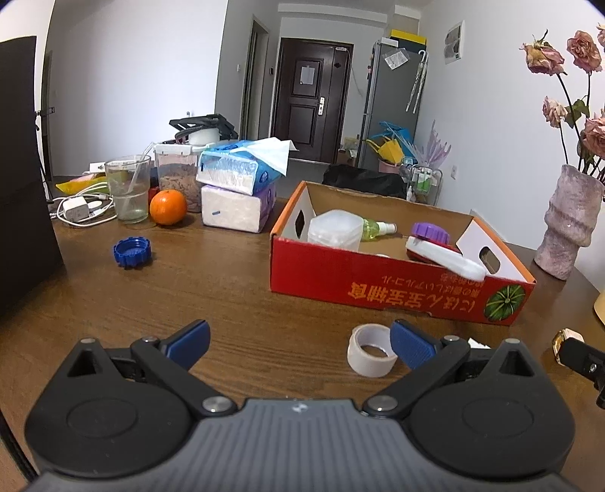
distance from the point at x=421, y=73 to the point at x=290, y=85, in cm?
243 centimeters.

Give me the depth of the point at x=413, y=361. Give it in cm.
11 centimeters.

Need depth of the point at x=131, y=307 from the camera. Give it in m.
0.26 meters.

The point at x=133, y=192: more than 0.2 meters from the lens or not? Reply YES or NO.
YES.

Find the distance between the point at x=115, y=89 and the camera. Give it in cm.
224 centimeters.

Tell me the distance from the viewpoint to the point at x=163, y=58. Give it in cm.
208 centimeters.

